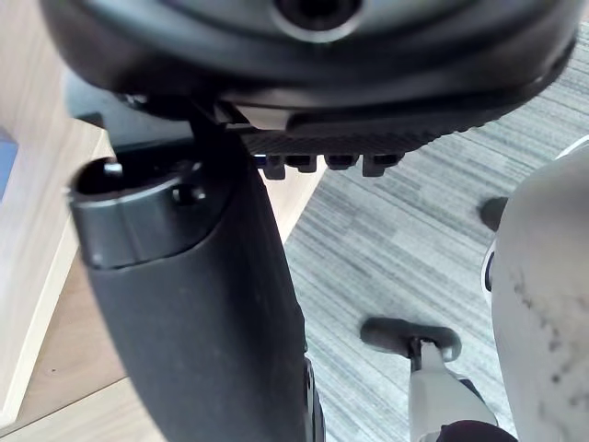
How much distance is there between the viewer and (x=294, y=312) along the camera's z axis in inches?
3.09

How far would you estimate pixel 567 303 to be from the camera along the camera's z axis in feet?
0.386

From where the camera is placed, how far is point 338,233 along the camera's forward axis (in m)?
0.646

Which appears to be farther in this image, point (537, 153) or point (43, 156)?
point (537, 153)

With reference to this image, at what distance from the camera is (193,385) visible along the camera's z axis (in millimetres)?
58

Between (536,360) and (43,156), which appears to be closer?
(536,360)

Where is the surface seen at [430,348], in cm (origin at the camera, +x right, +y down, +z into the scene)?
(25.3, 24.1, 54.1)

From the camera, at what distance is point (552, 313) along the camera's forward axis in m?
0.123

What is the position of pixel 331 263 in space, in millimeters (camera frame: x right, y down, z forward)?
(74, 92, 652)

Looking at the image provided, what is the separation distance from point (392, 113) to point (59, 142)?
0.351 m

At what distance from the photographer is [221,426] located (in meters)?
0.064

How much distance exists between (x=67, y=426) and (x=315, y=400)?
434mm

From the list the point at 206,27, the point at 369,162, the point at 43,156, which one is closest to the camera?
the point at 206,27

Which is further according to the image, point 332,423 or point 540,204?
point 332,423

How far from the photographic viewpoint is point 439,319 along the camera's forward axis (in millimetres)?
565

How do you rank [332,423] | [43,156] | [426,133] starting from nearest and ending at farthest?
[426,133], [43,156], [332,423]

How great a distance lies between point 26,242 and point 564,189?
473mm

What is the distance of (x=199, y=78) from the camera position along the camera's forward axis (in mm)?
44

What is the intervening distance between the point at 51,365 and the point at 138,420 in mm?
145

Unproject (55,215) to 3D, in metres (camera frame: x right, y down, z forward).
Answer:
(-0.252, -0.010, 0.283)

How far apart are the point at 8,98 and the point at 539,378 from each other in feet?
1.819

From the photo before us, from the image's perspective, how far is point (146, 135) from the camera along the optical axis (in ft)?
0.165

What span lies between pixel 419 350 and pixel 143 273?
613 mm
